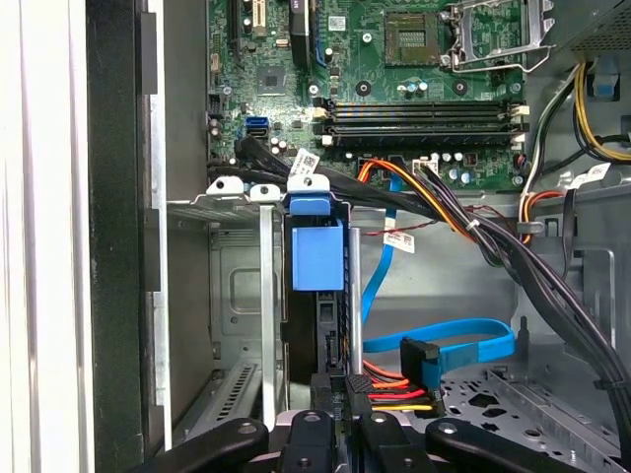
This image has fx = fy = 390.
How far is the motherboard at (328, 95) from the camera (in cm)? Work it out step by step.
True span: about 24.4 cm
Edges: (208, 95), (523, 95)
Span in pixels = 523 - 208 = 315 px
Distance from the camera = focal length * true span / span in pixels = 390 * 24.4 / 315 = 30.2 cm
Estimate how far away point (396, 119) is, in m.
0.294
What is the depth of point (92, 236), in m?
0.144
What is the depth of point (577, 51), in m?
0.275
